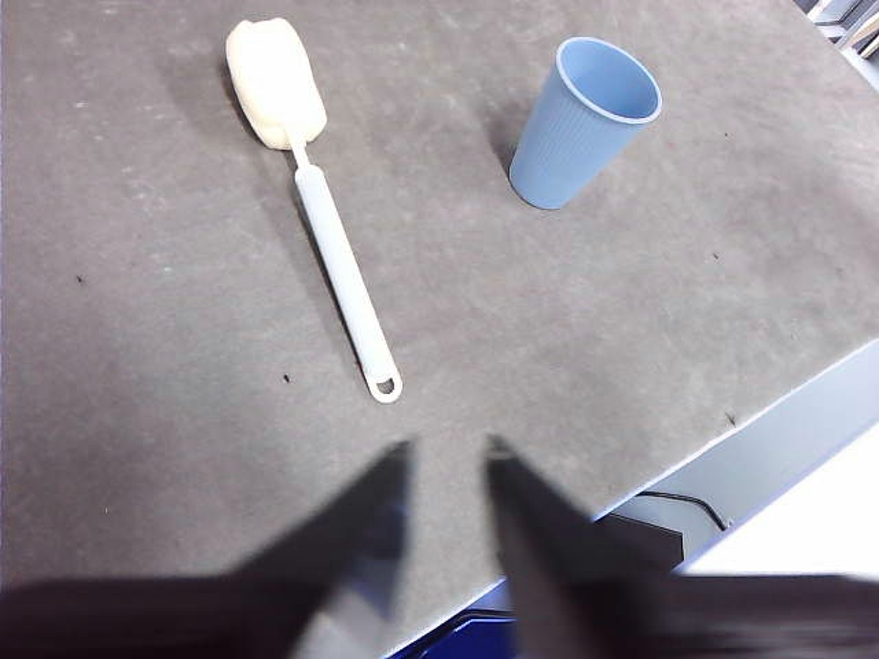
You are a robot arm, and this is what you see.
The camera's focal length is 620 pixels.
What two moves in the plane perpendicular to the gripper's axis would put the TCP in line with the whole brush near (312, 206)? 8.8 centimetres left, 0.6 centimetres up
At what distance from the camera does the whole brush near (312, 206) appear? About 39.9 centimetres
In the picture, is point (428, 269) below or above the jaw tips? Above
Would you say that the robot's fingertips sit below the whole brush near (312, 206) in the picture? Yes
